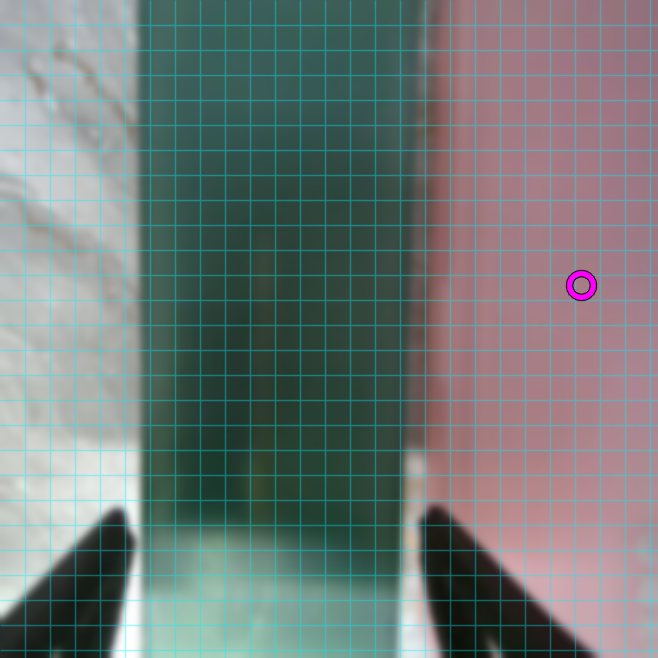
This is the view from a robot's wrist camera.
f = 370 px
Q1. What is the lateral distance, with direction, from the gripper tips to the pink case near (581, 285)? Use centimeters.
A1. That's 9.1 centimeters right.

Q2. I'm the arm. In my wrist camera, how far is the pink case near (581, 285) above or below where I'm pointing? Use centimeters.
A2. Looks like 4.8 centimeters up.

